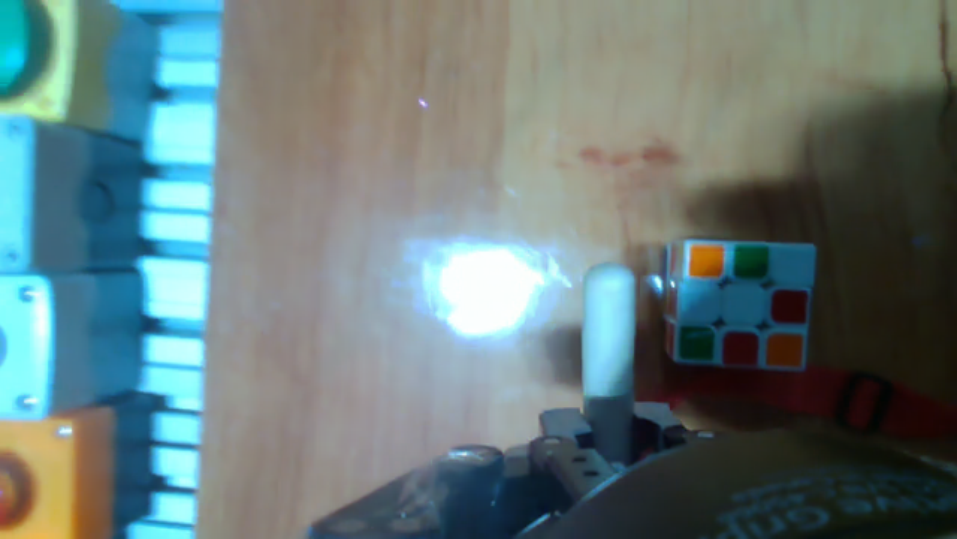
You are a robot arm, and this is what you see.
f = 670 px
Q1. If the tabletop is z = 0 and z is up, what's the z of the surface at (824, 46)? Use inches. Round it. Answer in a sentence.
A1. Its height is 0 in.

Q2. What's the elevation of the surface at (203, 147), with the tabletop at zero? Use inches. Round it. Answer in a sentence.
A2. Its height is 0 in.

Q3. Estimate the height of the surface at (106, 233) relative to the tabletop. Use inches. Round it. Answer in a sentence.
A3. Its height is 1 in.

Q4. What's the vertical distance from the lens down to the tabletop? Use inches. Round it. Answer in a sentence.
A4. It's 14 in up.

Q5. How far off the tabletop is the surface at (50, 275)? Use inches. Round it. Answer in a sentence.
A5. It's 2 in up.

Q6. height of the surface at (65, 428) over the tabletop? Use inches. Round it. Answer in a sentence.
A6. It's 2 in up.

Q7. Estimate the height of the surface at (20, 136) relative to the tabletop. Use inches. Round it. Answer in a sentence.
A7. Its height is 3 in.

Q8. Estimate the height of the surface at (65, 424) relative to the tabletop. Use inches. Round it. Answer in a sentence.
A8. It's 2 in up.

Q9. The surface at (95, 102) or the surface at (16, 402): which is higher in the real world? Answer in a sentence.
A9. It's the surface at (16, 402).

